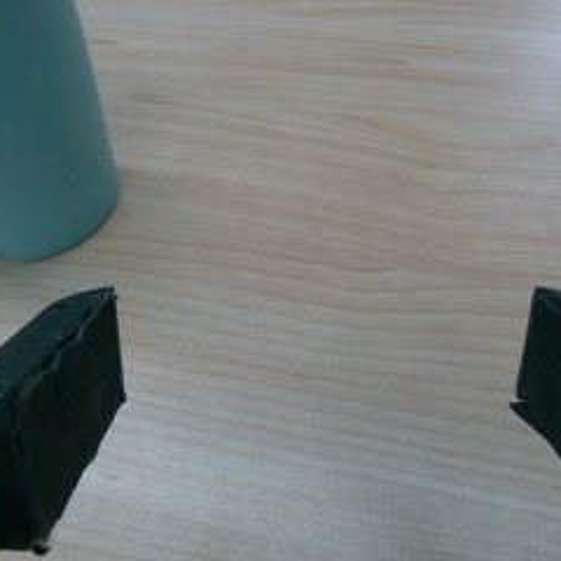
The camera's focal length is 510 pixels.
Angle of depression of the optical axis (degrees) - 52°
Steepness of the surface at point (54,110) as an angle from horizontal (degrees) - 85°
